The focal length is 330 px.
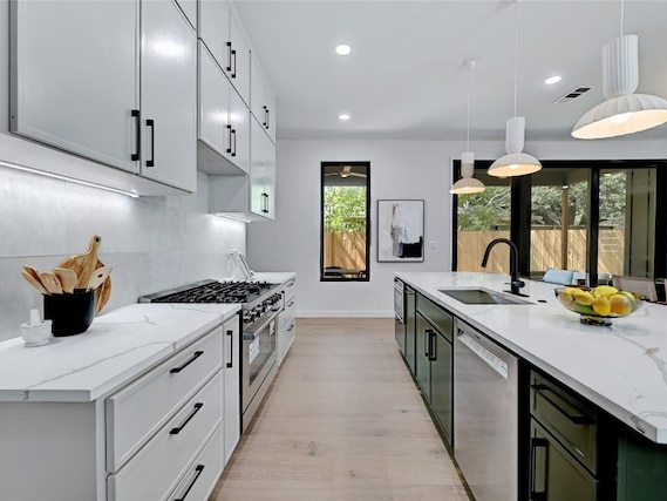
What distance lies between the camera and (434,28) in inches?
104

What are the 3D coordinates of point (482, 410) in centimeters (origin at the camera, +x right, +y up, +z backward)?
(64, -68, -141)

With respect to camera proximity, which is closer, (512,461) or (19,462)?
(19,462)

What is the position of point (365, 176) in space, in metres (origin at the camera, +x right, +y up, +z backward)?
(0.54, 1.25, -5.61)

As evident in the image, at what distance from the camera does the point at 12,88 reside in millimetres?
843

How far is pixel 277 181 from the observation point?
18.0 feet

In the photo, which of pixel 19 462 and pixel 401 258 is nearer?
pixel 19 462

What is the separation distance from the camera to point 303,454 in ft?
6.41

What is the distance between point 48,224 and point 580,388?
190 centimetres

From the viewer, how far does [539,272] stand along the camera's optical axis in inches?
224

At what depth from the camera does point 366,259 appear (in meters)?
5.64

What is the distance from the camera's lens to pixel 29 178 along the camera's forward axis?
4.17ft

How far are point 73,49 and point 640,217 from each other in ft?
24.7

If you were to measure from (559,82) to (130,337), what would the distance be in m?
4.46

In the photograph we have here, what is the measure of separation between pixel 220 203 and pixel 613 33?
355 cm

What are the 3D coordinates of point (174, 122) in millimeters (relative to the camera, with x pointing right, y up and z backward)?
(-771, 619, -1614)

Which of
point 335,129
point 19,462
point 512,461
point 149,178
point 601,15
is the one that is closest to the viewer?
point 19,462

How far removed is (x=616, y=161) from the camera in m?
5.47

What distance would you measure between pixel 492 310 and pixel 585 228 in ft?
17.2

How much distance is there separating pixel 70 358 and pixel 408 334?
266cm

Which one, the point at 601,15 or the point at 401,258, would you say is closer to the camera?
the point at 601,15

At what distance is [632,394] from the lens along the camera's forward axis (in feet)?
2.44

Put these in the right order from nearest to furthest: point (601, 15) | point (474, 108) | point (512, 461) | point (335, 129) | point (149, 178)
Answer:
point (512, 461), point (149, 178), point (601, 15), point (474, 108), point (335, 129)
